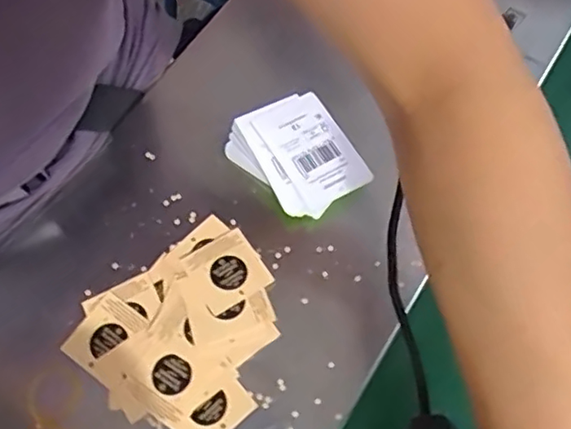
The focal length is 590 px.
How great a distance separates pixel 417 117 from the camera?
9.35 inches

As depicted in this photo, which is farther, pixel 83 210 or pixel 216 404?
pixel 83 210

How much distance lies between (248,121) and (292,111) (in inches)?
1.28

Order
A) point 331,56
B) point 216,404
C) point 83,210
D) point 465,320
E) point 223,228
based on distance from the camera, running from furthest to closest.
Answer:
1. point 331,56
2. point 83,210
3. point 223,228
4. point 216,404
5. point 465,320

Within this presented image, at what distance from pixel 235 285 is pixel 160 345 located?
0.187 ft

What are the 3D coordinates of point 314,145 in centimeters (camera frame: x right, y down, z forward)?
(1.9, -4.6, 39.2)

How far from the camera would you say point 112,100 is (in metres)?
0.406

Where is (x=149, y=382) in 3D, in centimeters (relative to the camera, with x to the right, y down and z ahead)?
(-7.9, 9.8, 34.2)

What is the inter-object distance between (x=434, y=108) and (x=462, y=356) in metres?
0.100

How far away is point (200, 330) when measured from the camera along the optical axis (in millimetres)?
351

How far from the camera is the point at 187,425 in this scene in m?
0.334

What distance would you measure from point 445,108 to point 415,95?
14mm

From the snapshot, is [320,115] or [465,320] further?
[320,115]

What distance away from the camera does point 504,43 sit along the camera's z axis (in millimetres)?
231

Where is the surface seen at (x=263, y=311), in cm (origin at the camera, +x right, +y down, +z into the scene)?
(-1.3, 5.9, 35.8)

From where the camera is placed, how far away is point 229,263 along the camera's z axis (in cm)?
37.0

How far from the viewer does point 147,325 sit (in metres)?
0.356

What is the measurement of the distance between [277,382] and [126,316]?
0.327 ft

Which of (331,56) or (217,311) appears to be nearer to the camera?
(217,311)

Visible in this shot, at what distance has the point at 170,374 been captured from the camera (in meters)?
0.343

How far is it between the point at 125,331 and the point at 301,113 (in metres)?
0.184

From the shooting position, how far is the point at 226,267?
1.208ft

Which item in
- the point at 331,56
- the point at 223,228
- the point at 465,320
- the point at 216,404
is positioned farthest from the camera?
the point at 331,56
